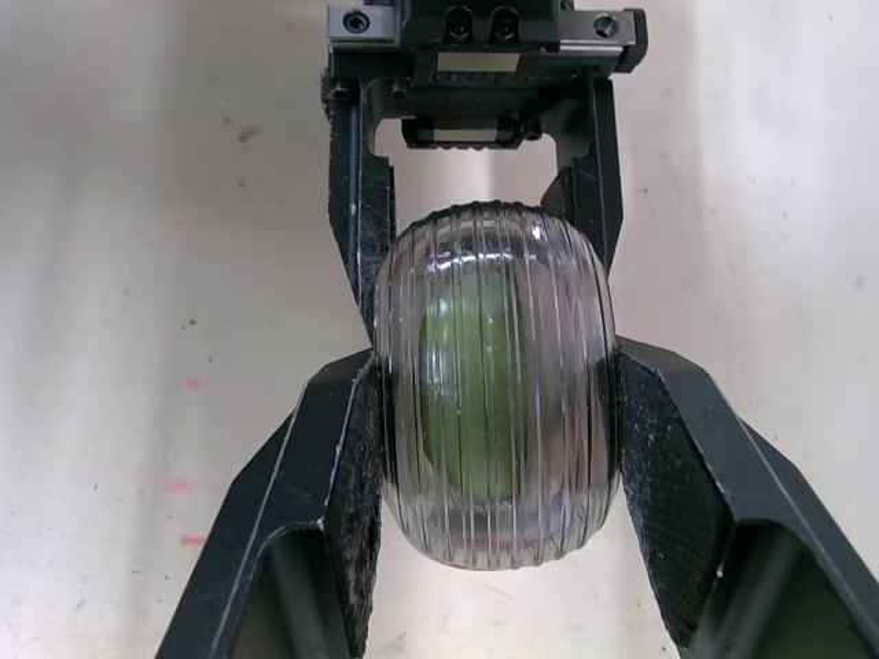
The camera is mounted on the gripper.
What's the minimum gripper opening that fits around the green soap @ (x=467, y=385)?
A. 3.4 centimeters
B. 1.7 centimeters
B.
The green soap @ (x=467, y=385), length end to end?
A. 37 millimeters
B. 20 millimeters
A.
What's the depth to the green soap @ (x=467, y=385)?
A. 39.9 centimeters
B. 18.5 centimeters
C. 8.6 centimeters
C.
